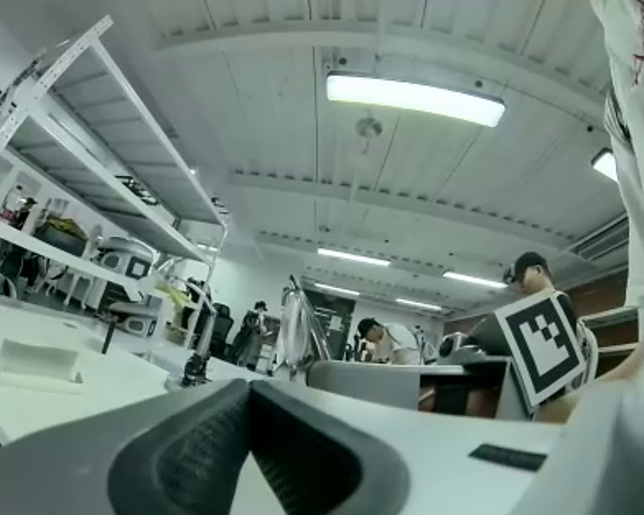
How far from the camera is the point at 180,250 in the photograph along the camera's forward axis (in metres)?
1.822

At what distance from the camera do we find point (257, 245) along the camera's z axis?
4484mm

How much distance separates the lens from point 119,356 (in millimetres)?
582

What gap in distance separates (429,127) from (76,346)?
2672 millimetres

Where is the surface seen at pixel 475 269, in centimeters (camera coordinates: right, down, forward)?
(285.3, 21.3, 457.1)

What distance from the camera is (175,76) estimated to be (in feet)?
5.270

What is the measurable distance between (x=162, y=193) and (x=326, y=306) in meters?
4.148

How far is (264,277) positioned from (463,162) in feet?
11.510

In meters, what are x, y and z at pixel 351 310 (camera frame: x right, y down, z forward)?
(0.647, 1.111, 5.381)

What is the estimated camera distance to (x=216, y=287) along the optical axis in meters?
4.292

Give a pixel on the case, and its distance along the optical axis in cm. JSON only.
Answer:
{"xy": [38, 364], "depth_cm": 24.7}

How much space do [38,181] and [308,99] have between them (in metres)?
6.035

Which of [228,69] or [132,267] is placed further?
[228,69]

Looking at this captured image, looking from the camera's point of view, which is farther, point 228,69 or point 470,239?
point 470,239

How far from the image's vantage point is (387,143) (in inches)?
90.99

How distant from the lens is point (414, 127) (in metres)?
2.078

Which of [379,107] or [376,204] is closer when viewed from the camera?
[379,107]

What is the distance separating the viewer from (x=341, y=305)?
17.583ft
